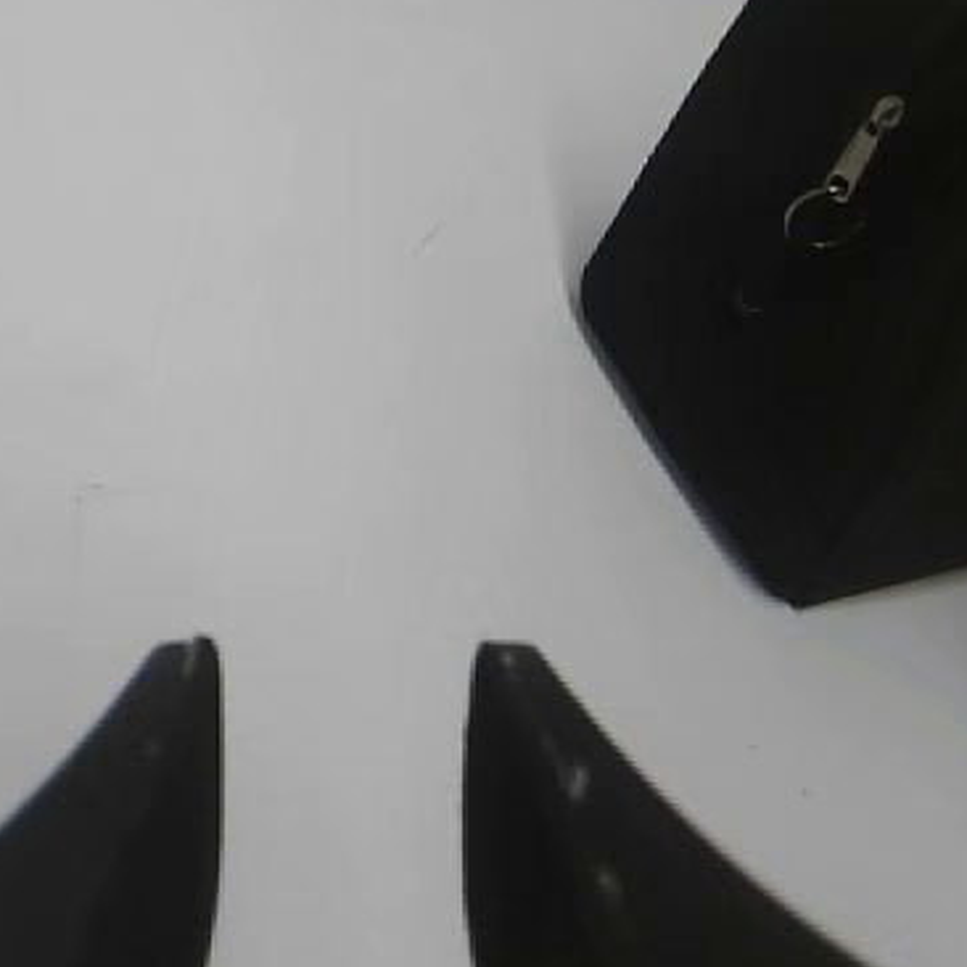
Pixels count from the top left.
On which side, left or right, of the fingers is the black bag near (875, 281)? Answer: Right.
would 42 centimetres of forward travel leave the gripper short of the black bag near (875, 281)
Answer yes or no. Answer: No.
